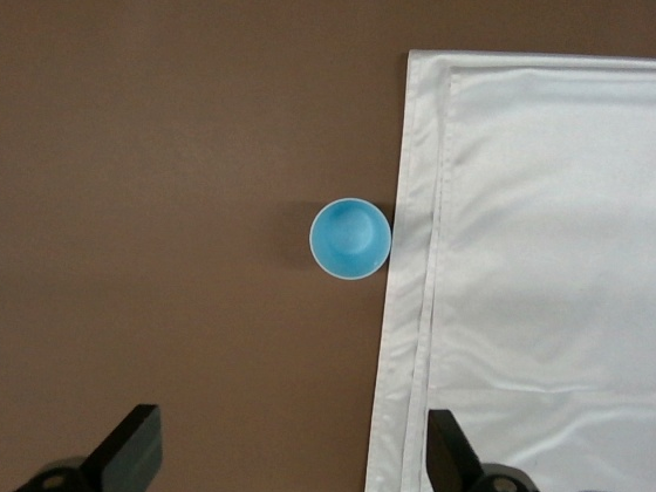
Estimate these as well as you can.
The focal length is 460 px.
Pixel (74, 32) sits 49.9 centimetres from the camera.
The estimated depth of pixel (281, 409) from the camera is 53.9 centimetres.
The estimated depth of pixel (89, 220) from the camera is 52.2 centimetres.
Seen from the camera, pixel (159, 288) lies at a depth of 52.8 centimetres.
